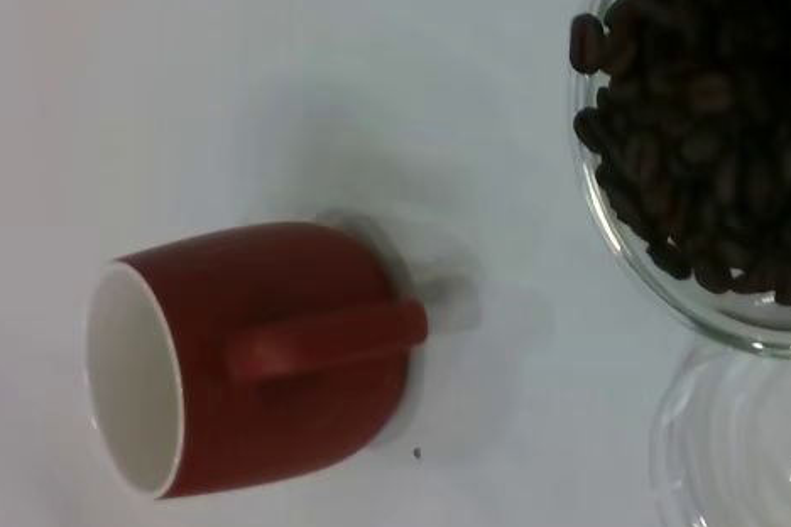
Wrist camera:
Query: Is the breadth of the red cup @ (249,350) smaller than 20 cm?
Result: Yes
